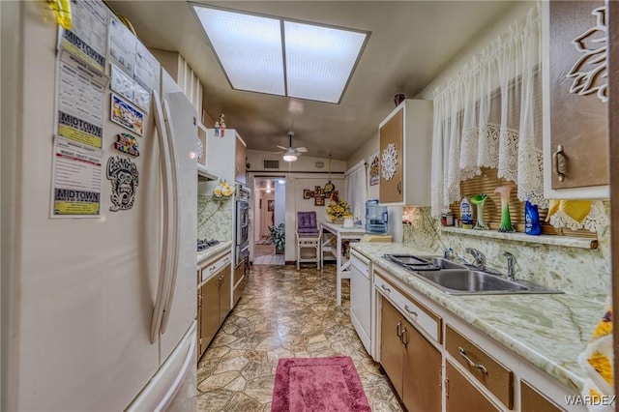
The stainless steel sink @ [466, 277] has a depth from the camera of 1.3m.
